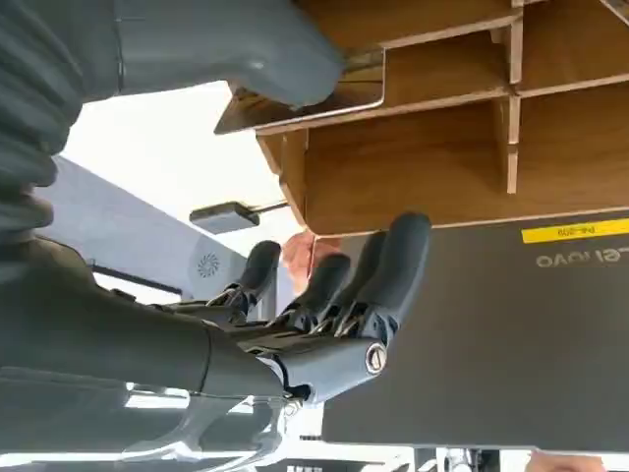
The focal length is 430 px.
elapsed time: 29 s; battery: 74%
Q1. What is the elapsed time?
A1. 29 s

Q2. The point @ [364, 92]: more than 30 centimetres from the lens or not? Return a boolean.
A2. False

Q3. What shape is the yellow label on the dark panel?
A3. A long, thin rectangle

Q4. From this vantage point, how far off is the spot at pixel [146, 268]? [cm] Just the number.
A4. 320.4

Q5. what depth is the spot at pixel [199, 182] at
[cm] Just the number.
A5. 45.4

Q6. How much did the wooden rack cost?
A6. The photo can't tell me that.

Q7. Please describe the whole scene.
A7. A dark grey robotic hand with jointed fingers reaches across the view, with another dark grey robot part above it. Behind it are a brown wooden rack split into compartments and a dark panel with a yellow label, which looks like the lid of a laptop. The view seems to be upside down, with a bright room in the background.

